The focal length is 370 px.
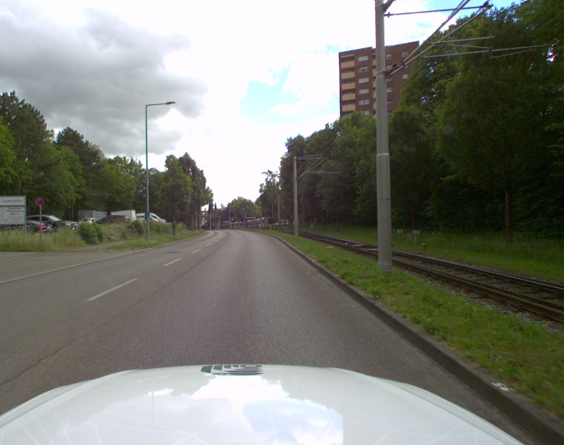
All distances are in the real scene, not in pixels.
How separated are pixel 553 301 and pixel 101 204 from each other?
203ft

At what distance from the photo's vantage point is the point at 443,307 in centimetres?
615

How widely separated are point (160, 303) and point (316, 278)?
4.74 metres

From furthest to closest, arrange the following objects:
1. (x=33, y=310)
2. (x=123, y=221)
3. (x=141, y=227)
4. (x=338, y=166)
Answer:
1. (x=338, y=166)
2. (x=141, y=227)
3. (x=123, y=221)
4. (x=33, y=310)

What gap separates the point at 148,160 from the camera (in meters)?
26.3

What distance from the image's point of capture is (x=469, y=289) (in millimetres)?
9380

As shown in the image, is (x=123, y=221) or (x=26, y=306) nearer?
(x=26, y=306)

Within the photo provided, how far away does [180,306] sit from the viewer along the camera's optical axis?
21.8 feet

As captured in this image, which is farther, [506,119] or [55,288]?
[506,119]

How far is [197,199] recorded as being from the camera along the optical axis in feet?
162

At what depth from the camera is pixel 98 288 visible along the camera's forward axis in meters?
8.50

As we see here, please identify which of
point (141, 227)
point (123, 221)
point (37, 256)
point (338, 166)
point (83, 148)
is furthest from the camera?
point (83, 148)

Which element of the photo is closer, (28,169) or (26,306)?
(26,306)

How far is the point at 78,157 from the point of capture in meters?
54.2

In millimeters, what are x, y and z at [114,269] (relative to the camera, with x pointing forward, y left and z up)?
(12333, 5885, -1618)

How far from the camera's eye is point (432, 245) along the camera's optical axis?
907 inches

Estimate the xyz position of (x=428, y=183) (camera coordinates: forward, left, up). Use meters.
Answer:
(29.19, -10.41, 2.83)

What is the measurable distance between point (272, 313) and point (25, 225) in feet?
66.6

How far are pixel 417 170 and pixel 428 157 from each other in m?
1.19

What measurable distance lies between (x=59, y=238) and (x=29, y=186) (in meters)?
24.9

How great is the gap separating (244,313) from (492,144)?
18238 mm

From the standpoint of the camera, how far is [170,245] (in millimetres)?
27782

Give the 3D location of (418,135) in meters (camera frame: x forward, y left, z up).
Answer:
(29.04, -9.67, 6.27)
